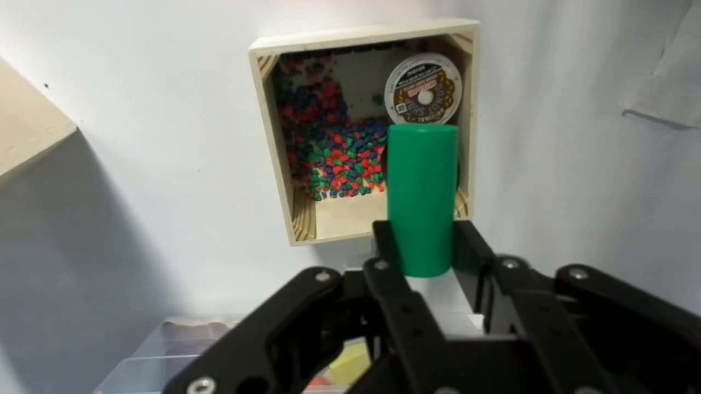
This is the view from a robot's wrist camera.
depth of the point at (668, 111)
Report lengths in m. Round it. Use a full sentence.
The point at (668, 111) appears at a camera distance of 0.33 m.

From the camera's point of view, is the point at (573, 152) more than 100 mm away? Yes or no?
Yes

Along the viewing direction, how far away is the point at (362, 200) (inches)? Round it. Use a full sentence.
The distance between the lens and the point at (362, 200) is 13 in.

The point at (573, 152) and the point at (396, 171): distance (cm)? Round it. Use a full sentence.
The segment joining the point at (573, 152) and the point at (396, 171) has a length of 25 cm.

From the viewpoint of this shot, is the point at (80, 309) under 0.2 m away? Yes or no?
No

